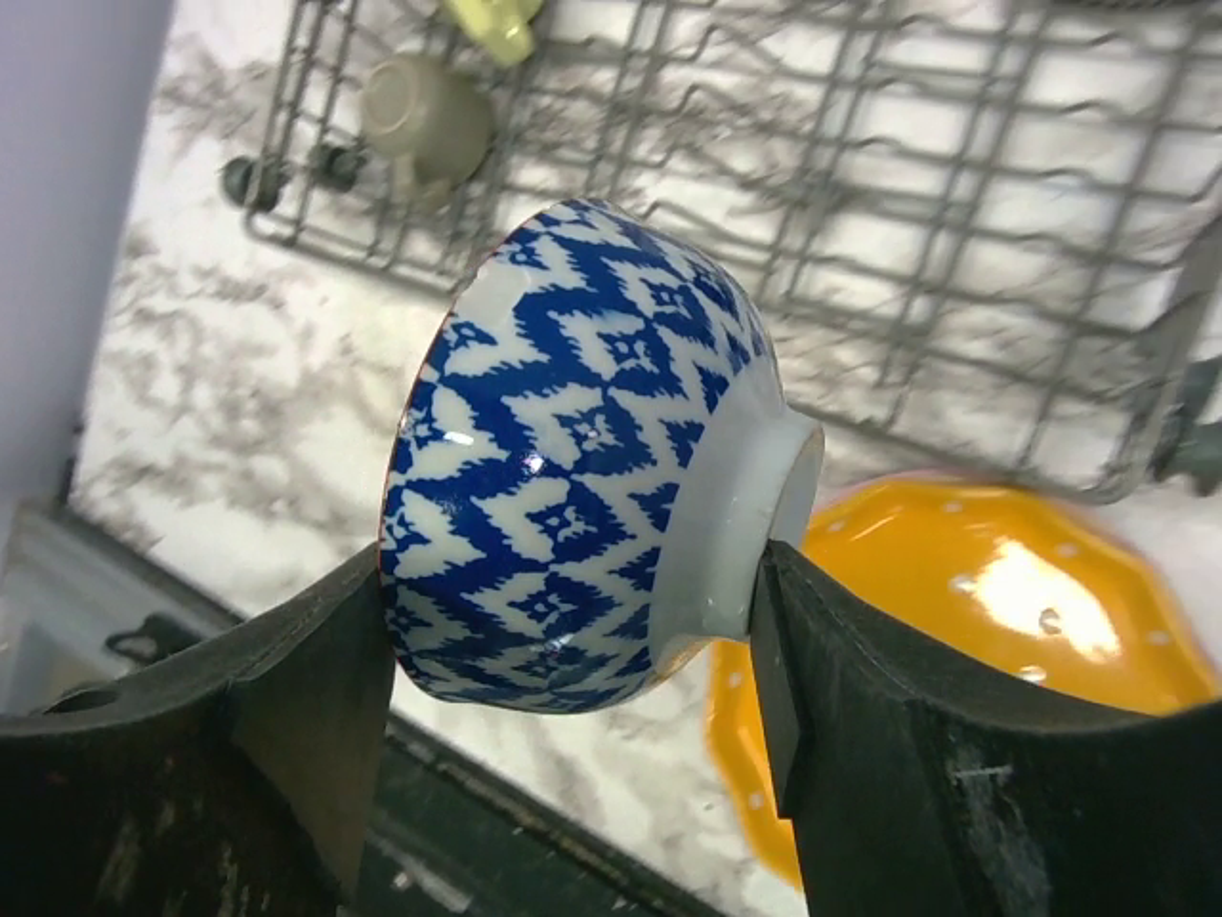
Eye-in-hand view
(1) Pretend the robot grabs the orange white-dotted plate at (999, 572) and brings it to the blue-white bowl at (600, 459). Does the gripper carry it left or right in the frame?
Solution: Left.
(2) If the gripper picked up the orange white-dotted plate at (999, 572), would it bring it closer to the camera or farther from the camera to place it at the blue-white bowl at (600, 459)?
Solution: Closer.
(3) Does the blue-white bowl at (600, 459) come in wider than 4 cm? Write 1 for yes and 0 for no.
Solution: 1
